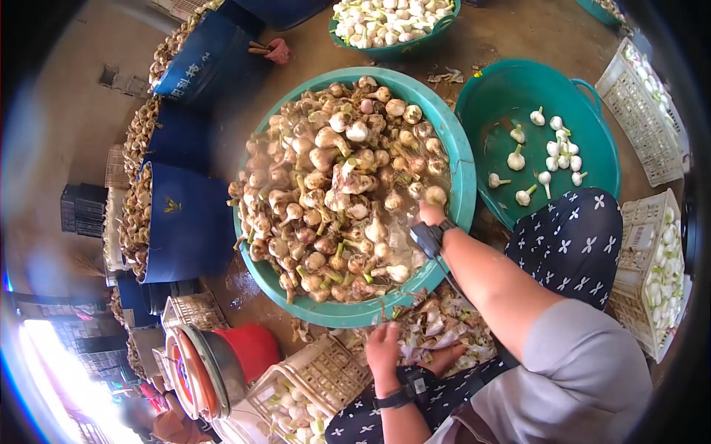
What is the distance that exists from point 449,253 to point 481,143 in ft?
1.48

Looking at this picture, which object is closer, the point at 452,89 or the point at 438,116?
the point at 438,116

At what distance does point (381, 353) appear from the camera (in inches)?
15.37

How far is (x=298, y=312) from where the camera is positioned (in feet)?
1.92

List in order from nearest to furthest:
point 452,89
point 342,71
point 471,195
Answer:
point 471,195, point 342,71, point 452,89

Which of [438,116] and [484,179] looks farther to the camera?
[484,179]

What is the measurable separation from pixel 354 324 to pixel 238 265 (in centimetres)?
73.7

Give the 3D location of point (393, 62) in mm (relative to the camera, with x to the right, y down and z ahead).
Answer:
(174, -678, 760)

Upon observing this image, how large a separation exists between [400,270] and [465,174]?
277mm

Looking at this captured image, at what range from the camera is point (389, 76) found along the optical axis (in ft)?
1.75

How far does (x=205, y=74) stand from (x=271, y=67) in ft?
1.43

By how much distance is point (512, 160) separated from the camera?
54.4cm

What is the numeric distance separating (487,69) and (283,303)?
2.958 feet

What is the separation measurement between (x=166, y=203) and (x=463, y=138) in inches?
40.76

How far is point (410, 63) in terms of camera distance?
0.73 m

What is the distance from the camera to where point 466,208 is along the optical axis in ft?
1.46

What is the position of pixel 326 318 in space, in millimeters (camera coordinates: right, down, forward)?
(-64, 241, 550)

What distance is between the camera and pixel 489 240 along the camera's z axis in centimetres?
56.8

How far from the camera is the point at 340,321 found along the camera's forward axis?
540 millimetres

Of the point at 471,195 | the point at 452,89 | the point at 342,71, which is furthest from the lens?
the point at 452,89

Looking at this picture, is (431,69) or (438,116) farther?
(431,69)

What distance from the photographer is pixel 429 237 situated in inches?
15.48

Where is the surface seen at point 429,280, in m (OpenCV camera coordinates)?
(0.169, 0.122, 0.466)
